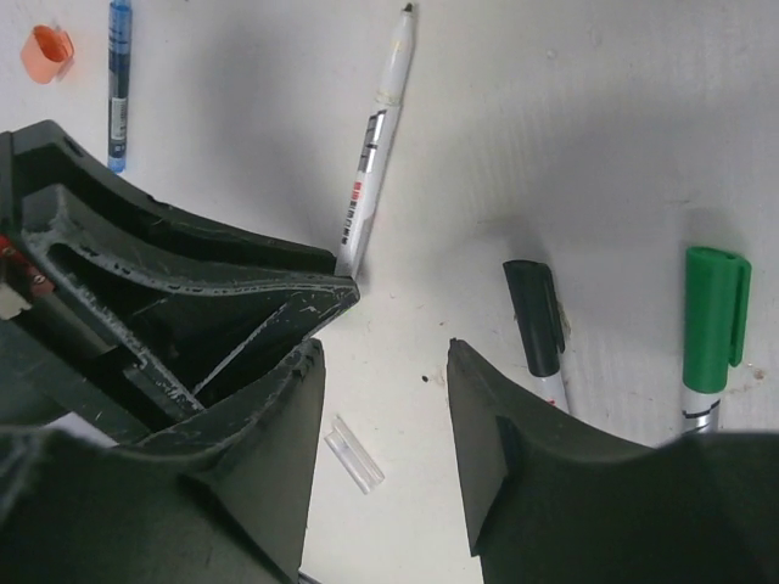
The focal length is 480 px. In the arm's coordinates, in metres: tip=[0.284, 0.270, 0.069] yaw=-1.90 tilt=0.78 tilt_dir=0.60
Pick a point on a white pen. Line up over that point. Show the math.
White pen: pixel (382, 122)
Spot straight below the gripper: (467, 297)
Gap right in the picture: about -0.041 m
Gap up in the picture: about 0.062 m
Picture right, in the arm's axes = (cos(yaw), sin(yaw)) = (cos(-1.90), sin(-1.90)) = (-0.323, -0.946)
Picture up, in the arm's axes = (-sin(yaw), cos(yaw)) = (0.946, -0.323)
Move = gap right * picture right + gap up * picture up = -0.041 * (-0.323, -0.946) + 0.062 * (0.946, -0.323) = (0.072, 0.019) m
Target = tip + move = (0.284, 0.270) + (0.072, 0.019) = (0.356, 0.289) m
Length of the move = sqrt(0.072^2 + 0.019^2) = 0.074 m
Lined up already (within 0.02 m)? 0.074 >= 0.02, so no
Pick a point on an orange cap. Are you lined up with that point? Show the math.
Orange cap: pixel (46, 51)
Spot straight below the gripper: (467, 297)
Gap right in the picture: about -0.304 m
Gap up in the picture: about 0.089 m
Picture right, in the arm's axes = (cos(yaw), sin(yaw)) = (cos(-1.90), sin(-1.90)) = (-0.323, -0.946)
Picture up, in the arm's axes = (-sin(yaw), cos(yaw)) = (0.946, -0.323)
Move = gap right * picture right + gap up * picture up = -0.304 * (-0.323, -0.946) + 0.089 * (0.946, -0.323) = (0.182, 0.259) m
Target = tip + move = (0.284, 0.270) + (0.182, 0.259) = (0.466, 0.529) m
Length of the move = sqrt(0.182^2 + 0.259^2) = 0.317 m
Lined up (within 0.02 m)? 0.317 >= 0.02, so no
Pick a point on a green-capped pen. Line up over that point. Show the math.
Green-capped pen: pixel (718, 274)
Spot straight below the gripper: (467, 297)
Gap right in the picture: about 0.077 m
Gap up in the picture: about 0.034 m
Picture right, in the arm's axes = (cos(yaw), sin(yaw)) = (cos(-1.90), sin(-1.90)) = (-0.323, -0.946)
Picture up, in the arm's axes = (-sin(yaw), cos(yaw)) = (0.946, -0.323)
Move = gap right * picture right + gap up * picture up = 0.077 * (-0.323, -0.946) + 0.034 * (0.946, -0.323) = (0.007, -0.084) m
Target = tip + move = (0.284, 0.270) + (0.007, -0.084) = (0.291, 0.186) m
Length of the move = sqrt(0.007^2 + (-0.084)^2) = 0.084 m
Lined up already (within 0.02 m)? 0.084 >= 0.02, so no
